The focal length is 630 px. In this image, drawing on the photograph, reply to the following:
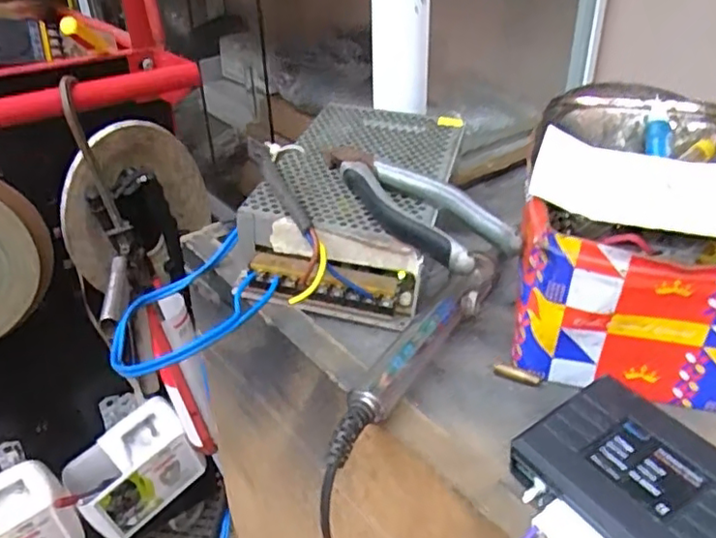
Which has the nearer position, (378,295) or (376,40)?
(378,295)

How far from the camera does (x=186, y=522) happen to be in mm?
991

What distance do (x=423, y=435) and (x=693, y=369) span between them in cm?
13.4

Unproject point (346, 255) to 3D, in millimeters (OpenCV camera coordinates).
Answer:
(-6, -7, 352)

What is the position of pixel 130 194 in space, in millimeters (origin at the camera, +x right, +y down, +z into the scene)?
(-233, -76, 641)

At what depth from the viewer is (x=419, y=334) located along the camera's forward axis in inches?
12.64

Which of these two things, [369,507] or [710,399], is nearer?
[710,399]

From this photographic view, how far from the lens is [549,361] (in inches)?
12.52

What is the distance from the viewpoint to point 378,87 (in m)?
0.599

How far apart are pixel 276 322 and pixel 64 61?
0.376 meters

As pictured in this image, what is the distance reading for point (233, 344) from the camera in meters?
0.426

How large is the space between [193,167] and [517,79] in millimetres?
452

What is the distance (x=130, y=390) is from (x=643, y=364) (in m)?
0.623

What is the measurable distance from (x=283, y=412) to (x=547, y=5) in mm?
595

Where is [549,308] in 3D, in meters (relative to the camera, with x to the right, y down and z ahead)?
(0.093, 0.019, 0.304)

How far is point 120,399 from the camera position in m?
0.758

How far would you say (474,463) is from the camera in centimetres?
27.7

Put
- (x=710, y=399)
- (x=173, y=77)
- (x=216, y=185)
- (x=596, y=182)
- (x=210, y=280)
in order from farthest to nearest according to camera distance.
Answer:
1. (x=216, y=185)
2. (x=173, y=77)
3. (x=210, y=280)
4. (x=596, y=182)
5. (x=710, y=399)

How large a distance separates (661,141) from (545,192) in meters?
0.174

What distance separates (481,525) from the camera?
0.257m

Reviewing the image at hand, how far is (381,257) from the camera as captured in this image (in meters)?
0.349

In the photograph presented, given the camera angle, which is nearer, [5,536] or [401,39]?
[401,39]

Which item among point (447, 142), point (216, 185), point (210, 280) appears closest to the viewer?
point (210, 280)
